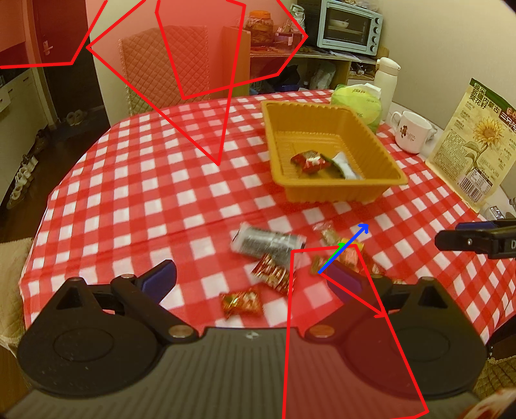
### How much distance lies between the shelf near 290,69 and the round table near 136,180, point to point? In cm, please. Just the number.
125.1

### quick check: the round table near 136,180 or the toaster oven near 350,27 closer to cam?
round table

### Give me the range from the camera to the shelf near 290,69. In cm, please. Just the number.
128.0

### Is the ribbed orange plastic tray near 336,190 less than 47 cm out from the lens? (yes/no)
Yes

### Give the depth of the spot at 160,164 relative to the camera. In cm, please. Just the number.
42.9

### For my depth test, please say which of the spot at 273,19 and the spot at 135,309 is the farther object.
spot at 273,19

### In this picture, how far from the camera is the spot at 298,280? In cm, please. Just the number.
28.2

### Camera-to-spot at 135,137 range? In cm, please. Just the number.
49.8

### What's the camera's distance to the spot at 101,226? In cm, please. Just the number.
32.4

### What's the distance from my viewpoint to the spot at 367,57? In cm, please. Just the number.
115.7

